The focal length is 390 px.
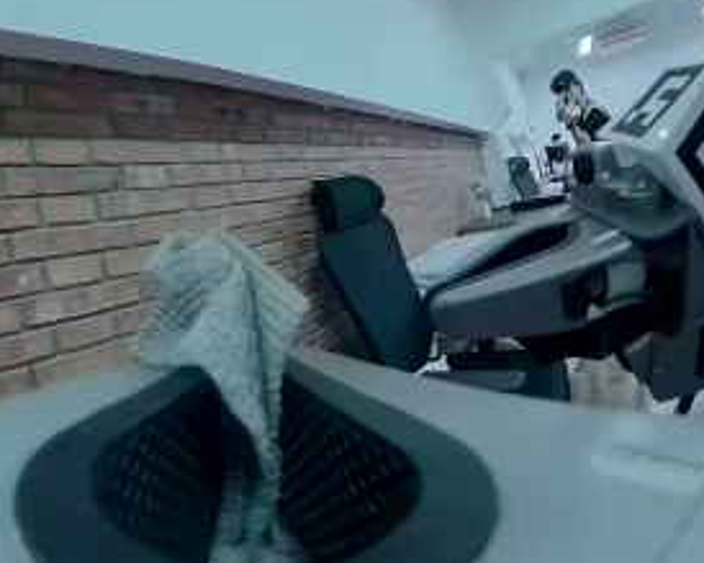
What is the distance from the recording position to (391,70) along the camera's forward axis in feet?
5.199

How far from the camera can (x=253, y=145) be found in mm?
1020

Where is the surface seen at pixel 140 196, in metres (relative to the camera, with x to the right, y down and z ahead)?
(-0.441, -0.164, 0.720)

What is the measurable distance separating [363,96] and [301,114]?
260 mm

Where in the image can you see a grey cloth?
(224, 335)

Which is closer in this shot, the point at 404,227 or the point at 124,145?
the point at 124,145

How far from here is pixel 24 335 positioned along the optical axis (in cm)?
52.9

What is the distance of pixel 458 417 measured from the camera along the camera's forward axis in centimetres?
8.2

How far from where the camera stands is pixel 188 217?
0.833 m

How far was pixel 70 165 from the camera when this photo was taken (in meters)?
0.583

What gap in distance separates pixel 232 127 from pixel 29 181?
22.32 inches

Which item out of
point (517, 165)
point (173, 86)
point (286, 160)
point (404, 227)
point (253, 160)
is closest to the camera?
point (173, 86)

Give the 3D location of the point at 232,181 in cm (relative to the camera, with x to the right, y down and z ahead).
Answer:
(-30.3, -25.4, 95.0)

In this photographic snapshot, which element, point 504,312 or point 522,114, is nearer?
point 504,312

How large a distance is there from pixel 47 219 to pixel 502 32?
3.781 meters

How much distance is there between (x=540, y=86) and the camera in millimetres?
3622

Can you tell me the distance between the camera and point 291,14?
0.993m

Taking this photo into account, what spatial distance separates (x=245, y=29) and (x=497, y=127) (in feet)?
10.120
